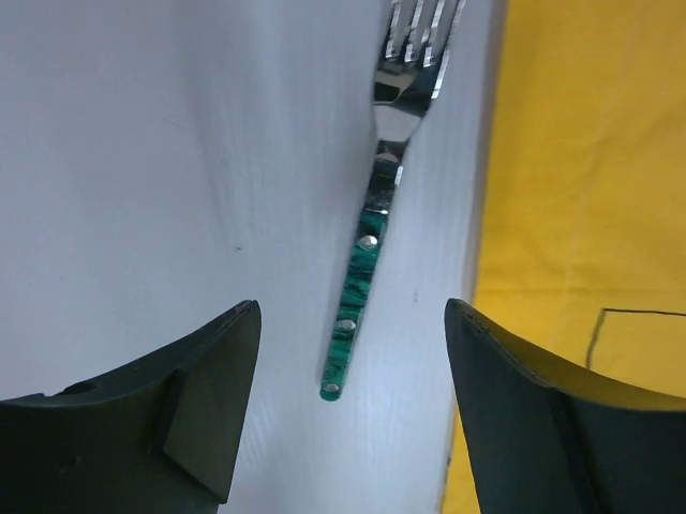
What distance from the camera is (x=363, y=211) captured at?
17.5 cm

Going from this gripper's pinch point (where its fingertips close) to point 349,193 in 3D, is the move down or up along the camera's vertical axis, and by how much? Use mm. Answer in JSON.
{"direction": "up", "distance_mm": 46}

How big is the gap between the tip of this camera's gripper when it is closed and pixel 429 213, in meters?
0.058

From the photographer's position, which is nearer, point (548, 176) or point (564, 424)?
point (564, 424)

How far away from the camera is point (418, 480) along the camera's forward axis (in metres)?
0.272

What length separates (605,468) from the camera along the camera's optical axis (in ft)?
0.185

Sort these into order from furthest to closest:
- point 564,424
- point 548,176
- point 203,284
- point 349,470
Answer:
point 349,470
point 203,284
point 548,176
point 564,424

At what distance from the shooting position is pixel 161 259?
196 mm

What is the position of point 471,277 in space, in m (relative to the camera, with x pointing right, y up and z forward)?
(0.056, -0.009, 0.193)

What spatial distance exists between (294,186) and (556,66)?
10.7 centimetres

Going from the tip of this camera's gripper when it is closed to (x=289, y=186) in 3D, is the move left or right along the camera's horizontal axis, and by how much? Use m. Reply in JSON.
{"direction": "left", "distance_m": 0.025}

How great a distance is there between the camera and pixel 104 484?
6.2cm

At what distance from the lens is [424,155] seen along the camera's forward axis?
16.5 cm

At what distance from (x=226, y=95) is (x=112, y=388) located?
12.0 centimetres

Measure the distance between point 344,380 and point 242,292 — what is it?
7.2cm

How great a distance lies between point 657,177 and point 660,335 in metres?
0.085

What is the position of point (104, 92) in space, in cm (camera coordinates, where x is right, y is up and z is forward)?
(-9.4, 6.4, 16.0)

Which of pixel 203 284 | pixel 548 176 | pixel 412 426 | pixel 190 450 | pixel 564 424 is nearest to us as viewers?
pixel 564 424

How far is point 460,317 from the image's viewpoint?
0.127m

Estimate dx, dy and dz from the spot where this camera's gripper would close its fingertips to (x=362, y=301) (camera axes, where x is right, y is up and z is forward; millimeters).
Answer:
(6, -1, 45)

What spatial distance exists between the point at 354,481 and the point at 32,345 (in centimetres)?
21.0

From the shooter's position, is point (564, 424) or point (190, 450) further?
point (190, 450)

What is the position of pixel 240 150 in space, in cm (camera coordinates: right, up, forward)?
(-4.3, 4.3, 16.8)

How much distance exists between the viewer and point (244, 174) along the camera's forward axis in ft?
0.568

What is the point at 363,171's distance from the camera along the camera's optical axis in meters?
0.170

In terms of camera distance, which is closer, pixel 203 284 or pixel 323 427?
pixel 203 284

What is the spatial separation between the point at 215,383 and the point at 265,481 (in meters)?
0.217
